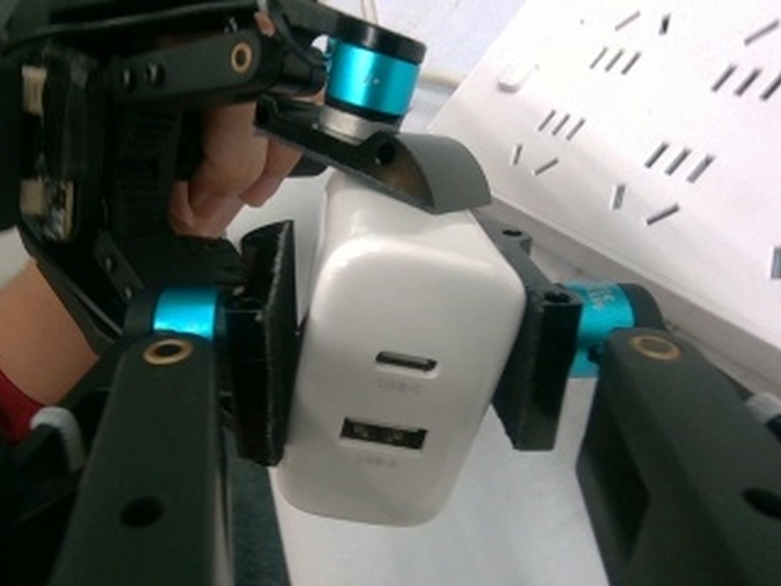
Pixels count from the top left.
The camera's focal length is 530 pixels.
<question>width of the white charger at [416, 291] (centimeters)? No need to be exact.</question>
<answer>3 centimeters or so.</answer>
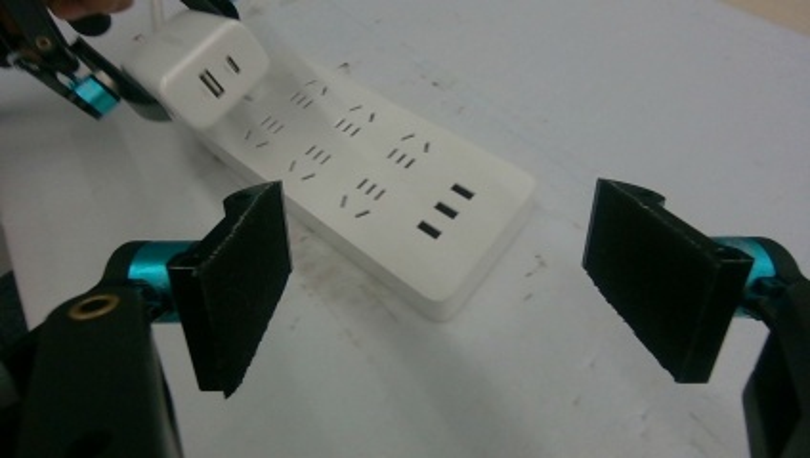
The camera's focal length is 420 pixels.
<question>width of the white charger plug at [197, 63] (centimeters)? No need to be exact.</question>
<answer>5 centimeters or so.</answer>
